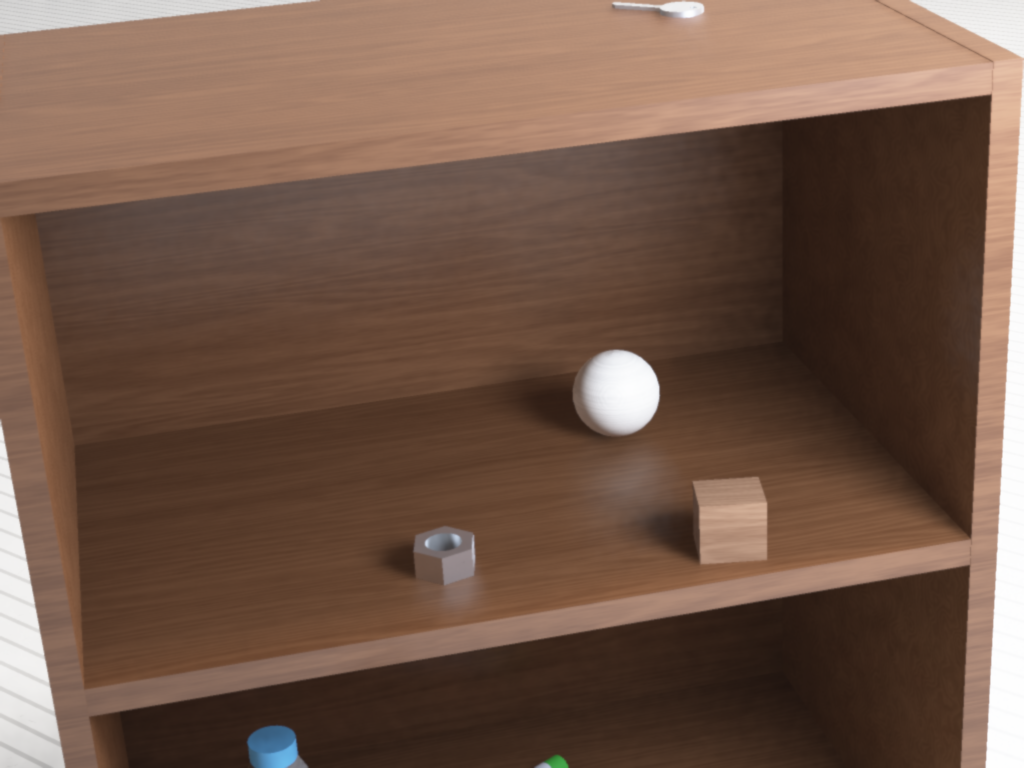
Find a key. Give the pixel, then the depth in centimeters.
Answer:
(666,8), 107.3 centimeters

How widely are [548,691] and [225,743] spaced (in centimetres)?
23.6

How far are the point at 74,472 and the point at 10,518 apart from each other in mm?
620

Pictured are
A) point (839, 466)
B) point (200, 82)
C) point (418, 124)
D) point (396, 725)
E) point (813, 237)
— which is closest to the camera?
point (418, 124)

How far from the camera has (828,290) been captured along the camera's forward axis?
1216 millimetres

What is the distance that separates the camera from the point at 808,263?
124.5 cm

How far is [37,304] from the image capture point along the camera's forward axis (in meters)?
1.052

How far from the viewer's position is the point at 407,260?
1.234 m

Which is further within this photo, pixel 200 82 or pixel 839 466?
pixel 839 466

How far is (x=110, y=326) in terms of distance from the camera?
120.6 centimetres

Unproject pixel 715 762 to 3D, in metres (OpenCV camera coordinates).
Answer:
(0.142, 0.265, 1.329)

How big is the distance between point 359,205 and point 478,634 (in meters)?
0.332

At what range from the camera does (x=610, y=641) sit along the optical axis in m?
1.384

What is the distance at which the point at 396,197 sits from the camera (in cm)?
121.5

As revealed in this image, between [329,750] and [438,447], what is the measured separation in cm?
29.3

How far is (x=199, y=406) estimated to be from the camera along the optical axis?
48.86 inches

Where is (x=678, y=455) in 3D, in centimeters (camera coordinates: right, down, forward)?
(10.2, 4.4, 116.8)

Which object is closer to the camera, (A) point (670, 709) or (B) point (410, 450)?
(B) point (410, 450)

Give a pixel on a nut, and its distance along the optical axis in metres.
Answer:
(444, 555), 1.035 metres
